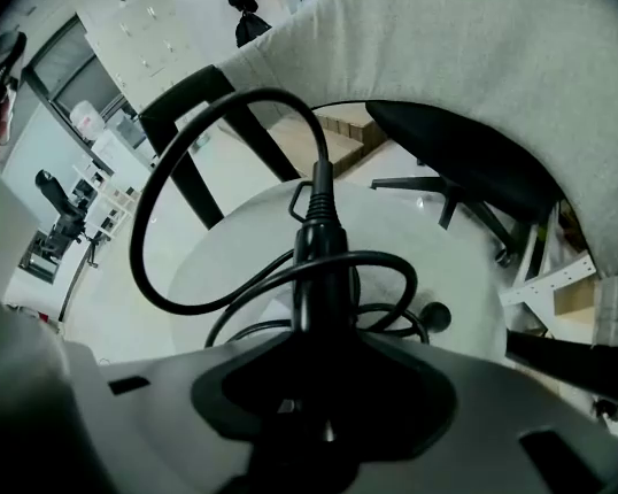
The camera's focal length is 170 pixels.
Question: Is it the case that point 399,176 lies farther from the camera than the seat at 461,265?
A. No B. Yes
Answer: B.

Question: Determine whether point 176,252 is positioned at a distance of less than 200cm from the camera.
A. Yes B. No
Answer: A.

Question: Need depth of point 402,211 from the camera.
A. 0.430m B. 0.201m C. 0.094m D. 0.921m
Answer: B.

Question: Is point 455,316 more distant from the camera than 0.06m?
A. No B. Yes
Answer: B.

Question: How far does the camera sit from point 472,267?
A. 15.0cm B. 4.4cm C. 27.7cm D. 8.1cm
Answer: A.

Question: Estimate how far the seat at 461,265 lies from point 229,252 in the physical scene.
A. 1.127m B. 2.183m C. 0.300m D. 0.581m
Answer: C.

